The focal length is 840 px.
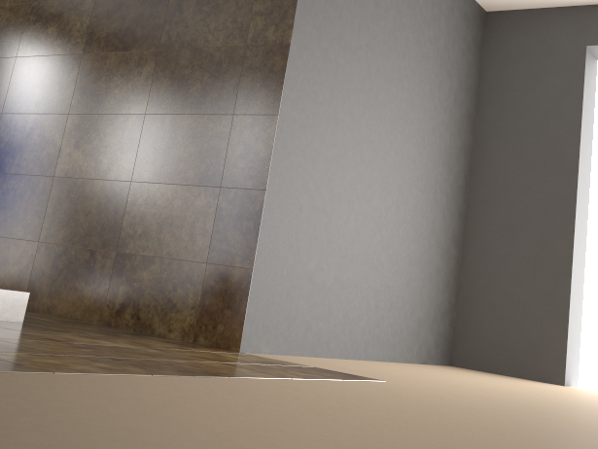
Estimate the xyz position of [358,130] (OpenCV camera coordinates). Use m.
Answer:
(0.32, -0.51, 4.54)

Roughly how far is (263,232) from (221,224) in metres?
0.23

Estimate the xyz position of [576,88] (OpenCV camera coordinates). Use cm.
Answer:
(186, -90, 553)

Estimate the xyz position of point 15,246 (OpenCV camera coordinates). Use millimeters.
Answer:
(-1554, 107, 4751)

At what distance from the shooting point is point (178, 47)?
4.35 metres

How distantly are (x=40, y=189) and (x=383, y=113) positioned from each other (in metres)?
1.96

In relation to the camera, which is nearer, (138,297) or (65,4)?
(138,297)

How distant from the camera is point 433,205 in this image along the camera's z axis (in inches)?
212

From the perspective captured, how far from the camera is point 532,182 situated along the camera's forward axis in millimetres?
5608

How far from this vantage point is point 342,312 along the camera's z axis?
453cm

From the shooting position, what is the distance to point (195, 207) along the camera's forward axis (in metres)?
4.09

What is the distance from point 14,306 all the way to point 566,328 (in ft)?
11.0

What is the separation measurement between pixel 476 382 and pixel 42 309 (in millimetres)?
2242

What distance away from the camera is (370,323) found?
4794 millimetres

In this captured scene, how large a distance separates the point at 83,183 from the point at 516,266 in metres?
2.82

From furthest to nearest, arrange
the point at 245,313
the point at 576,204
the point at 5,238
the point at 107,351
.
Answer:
the point at 576,204 > the point at 5,238 > the point at 245,313 > the point at 107,351

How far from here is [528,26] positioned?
578 centimetres

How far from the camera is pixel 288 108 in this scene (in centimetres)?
398

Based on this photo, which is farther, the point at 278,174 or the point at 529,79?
the point at 529,79

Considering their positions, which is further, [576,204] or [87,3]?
[576,204]

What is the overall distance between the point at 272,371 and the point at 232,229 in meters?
1.06

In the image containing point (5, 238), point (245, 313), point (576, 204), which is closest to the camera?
point (245, 313)

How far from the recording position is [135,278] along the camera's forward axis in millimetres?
4228
